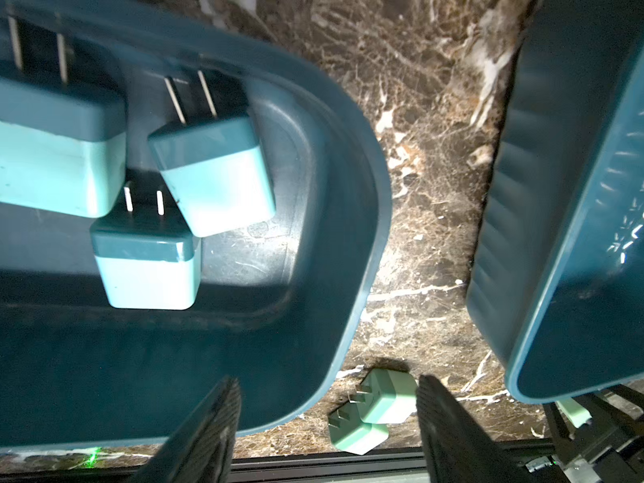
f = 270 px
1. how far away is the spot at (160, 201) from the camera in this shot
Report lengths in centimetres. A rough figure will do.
12 cm
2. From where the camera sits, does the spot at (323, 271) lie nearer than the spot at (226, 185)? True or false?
false
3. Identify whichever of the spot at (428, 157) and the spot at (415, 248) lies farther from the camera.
the spot at (415, 248)
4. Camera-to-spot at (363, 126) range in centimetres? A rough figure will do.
7 cm
